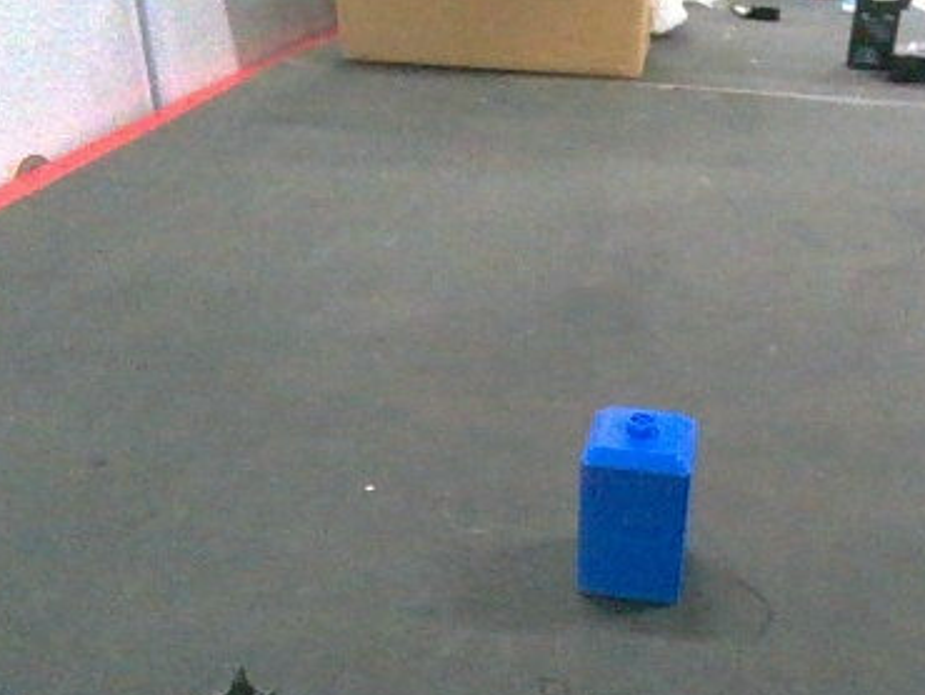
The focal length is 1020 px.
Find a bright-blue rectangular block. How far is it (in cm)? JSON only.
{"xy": [636, 466], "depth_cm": 40.5}
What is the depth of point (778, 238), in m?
0.884
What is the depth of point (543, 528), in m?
0.486
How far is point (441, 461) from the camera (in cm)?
53.7
